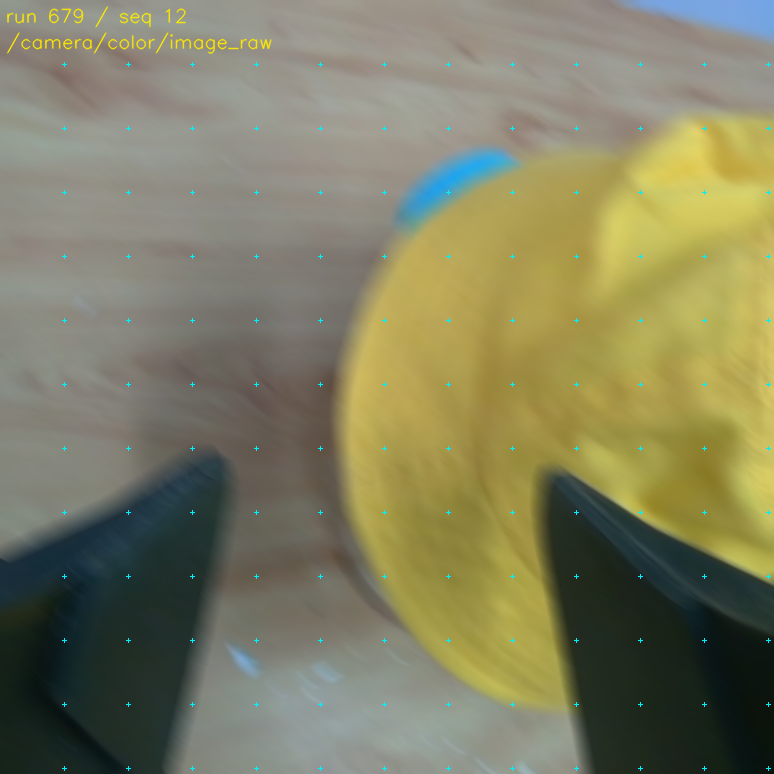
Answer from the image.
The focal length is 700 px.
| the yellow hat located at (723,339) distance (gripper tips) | 8.7 centimetres. |
